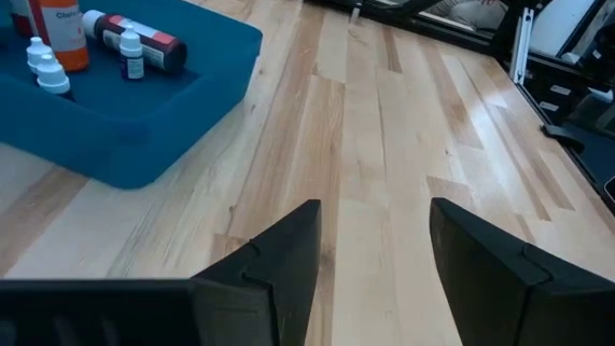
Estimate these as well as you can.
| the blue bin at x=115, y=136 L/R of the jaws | left |
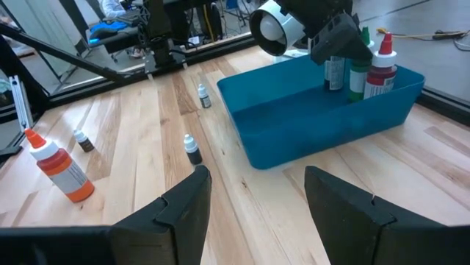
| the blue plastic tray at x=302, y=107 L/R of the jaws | right |
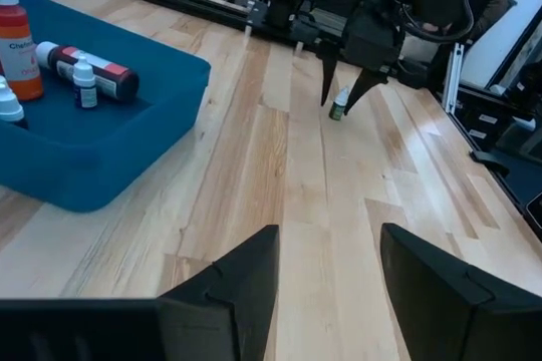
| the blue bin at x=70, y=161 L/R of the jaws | left |
